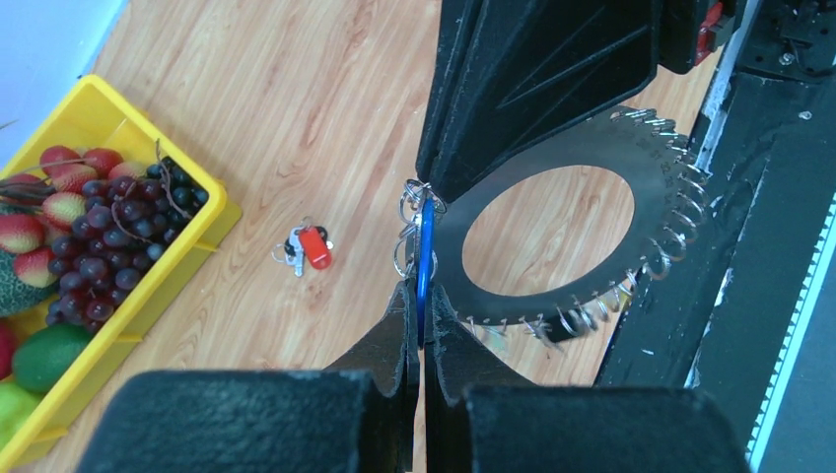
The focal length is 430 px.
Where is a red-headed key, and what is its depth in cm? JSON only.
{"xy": [317, 253], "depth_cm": 43.3}
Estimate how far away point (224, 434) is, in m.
0.03
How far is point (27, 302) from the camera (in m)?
0.44
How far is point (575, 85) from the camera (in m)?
0.13
